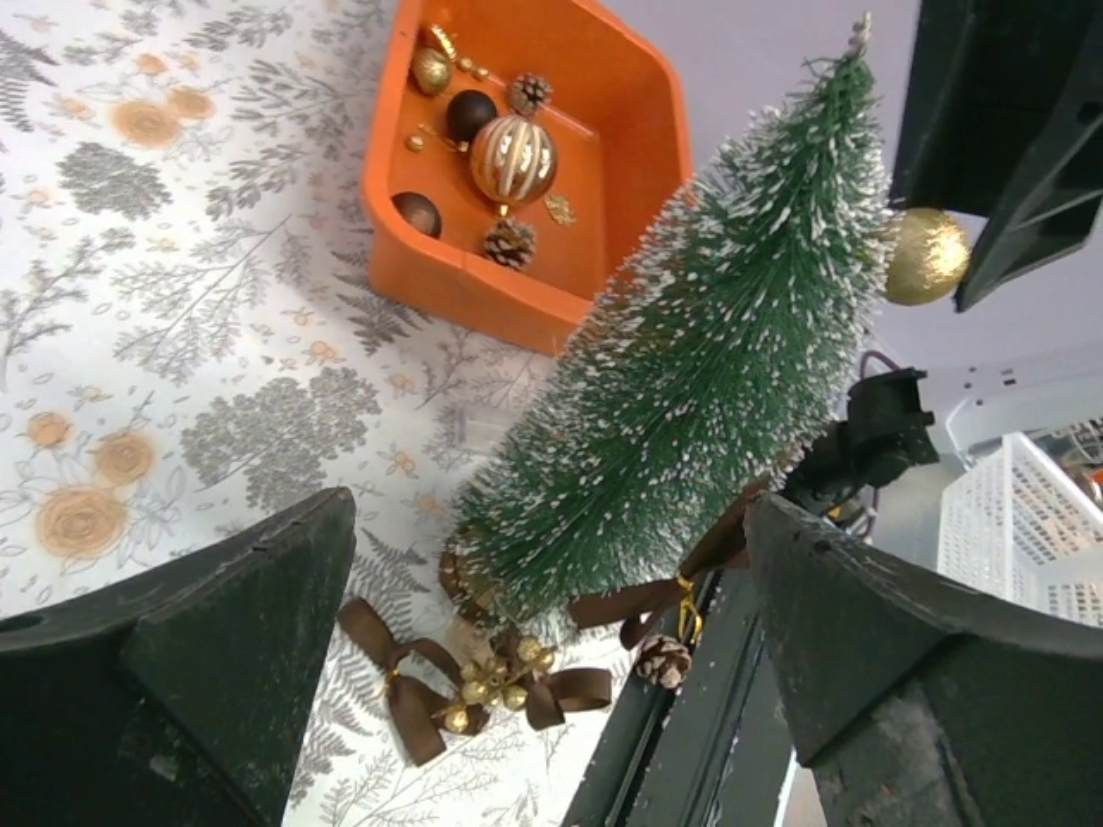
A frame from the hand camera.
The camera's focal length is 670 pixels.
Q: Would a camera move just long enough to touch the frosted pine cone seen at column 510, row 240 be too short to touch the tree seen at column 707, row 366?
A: no
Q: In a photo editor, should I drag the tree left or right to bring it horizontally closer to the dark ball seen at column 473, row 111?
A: left
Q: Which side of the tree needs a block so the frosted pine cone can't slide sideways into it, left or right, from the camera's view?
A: left
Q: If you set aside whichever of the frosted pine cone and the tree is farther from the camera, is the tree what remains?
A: yes
